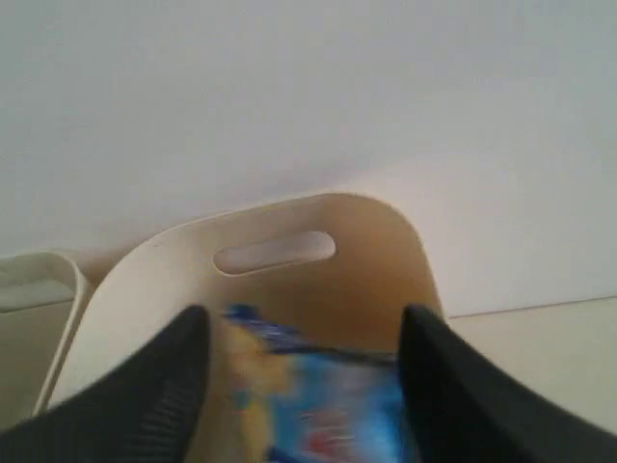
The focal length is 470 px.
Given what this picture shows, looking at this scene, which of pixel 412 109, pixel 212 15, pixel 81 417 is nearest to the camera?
pixel 81 417

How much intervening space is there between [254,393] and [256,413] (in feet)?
0.04

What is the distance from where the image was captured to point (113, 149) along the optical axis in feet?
0.81

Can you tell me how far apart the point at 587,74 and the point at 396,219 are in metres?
0.10

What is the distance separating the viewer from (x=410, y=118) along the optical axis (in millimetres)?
220

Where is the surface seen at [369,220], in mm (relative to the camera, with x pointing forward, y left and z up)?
(255, -34, -5)

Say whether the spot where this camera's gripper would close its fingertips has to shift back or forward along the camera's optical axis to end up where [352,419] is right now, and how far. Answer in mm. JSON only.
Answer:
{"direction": "forward", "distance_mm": 96}

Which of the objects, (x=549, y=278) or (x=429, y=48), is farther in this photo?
(x=549, y=278)

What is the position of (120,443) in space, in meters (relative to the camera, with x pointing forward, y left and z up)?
(0.065, 0.025, -0.031)

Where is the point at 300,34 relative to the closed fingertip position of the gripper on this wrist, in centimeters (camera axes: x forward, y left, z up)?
(7.0, 0.2, 10.2)

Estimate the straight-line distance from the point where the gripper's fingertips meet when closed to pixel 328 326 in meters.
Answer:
0.21

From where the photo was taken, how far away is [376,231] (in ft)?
0.84

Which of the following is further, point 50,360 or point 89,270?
point 50,360

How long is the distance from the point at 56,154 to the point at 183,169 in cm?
6.6

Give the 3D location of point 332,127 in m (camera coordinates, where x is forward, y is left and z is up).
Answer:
(0.228, -0.012, 0.040)

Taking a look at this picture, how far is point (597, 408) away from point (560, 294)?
2.96 inches

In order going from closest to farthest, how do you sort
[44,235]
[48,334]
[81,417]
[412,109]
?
[81,417] → [412,109] → [44,235] → [48,334]

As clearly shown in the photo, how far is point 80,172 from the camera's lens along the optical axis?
26.0 cm

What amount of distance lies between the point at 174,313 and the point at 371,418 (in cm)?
14.7

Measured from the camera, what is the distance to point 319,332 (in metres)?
0.33

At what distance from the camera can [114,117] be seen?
229mm

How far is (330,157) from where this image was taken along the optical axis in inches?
9.56

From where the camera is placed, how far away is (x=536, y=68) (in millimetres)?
198

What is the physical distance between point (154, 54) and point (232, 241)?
0.400ft

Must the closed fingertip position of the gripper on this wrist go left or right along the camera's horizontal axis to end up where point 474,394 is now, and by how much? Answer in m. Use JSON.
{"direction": "right", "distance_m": 0.028}

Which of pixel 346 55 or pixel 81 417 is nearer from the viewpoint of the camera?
pixel 81 417

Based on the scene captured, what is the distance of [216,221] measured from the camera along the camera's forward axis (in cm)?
27.2
